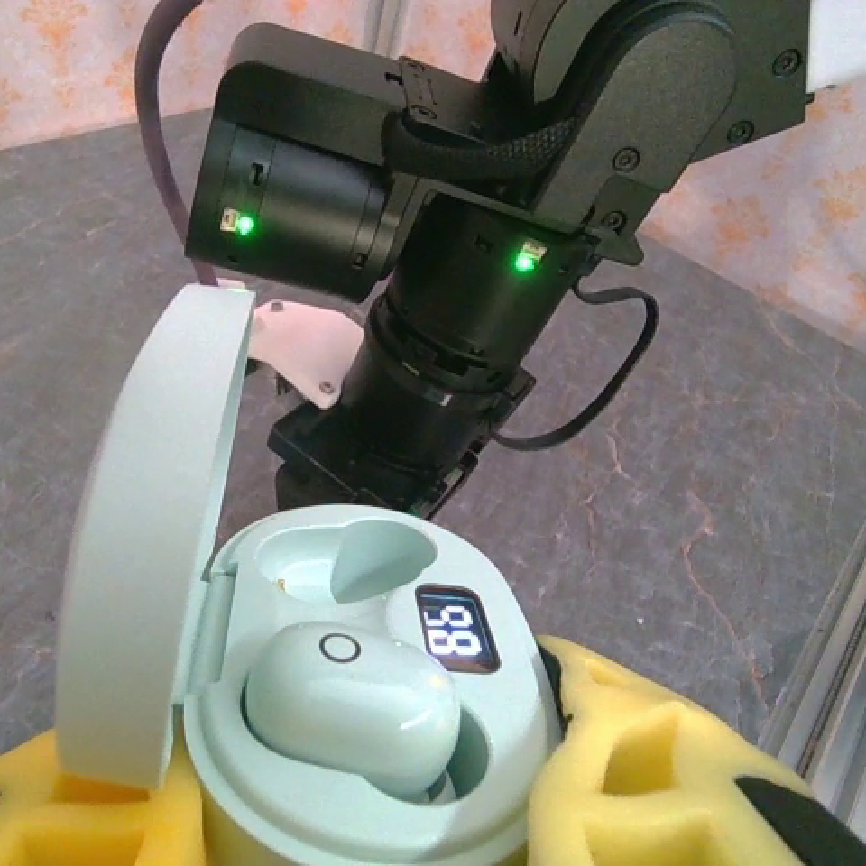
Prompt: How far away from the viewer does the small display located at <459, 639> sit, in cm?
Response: about 8.2 cm

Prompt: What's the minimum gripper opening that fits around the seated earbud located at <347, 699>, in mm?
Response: about 14 mm

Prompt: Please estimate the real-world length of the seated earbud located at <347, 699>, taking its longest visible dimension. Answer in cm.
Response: about 2.2 cm

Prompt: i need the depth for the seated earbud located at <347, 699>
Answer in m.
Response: about 0.067 m

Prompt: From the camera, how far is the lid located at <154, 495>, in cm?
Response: about 5.8 cm

